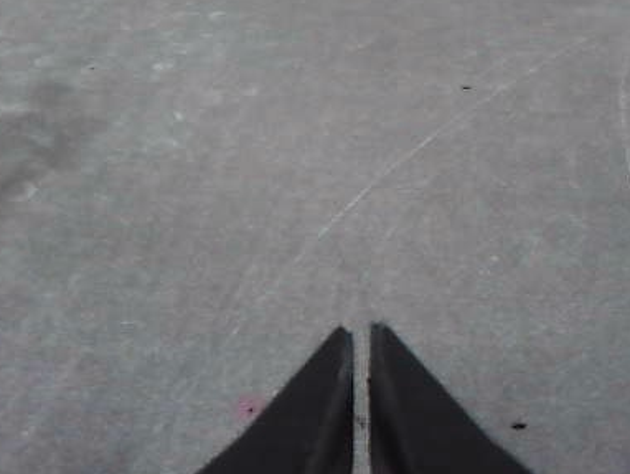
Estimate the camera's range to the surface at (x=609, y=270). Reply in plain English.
The camera is 0.314m from the surface at (x=609, y=270).

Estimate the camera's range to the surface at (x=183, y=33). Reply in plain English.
The camera is 0.493m from the surface at (x=183, y=33).

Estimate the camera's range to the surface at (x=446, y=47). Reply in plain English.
The camera is 0.483m from the surface at (x=446, y=47).

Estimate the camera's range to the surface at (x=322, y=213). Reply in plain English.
The camera is 0.343m from the surface at (x=322, y=213).

